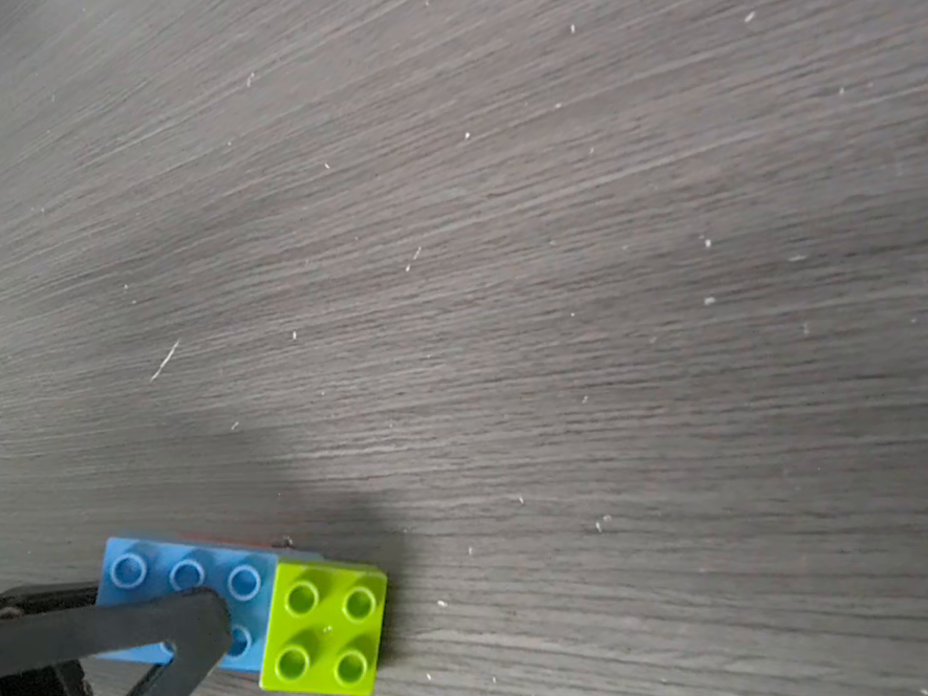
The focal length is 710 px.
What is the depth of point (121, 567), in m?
0.20
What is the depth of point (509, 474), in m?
0.20
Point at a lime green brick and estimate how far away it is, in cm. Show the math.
Location: (324, 631)
Endpoints: (270, 622), (380, 637)
Size in pixels = √((380 - 270)² + (637 - 622)²) = 111 px
True size ≈ 3.1 cm
Depth = focal length × true size / size in pixels = 710 × 3.1 / 111 = 19.8 cm
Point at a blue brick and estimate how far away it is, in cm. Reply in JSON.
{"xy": [182, 579], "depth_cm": 20.2}
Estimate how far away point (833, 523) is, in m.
0.15
